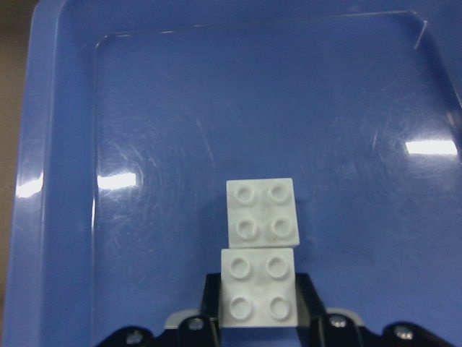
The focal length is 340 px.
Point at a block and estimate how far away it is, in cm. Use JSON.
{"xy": [262, 213], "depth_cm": 15.5}
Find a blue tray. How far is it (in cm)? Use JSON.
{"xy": [157, 101], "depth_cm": 20.0}
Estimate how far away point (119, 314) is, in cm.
15.8
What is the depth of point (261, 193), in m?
0.16
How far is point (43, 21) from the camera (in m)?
0.18
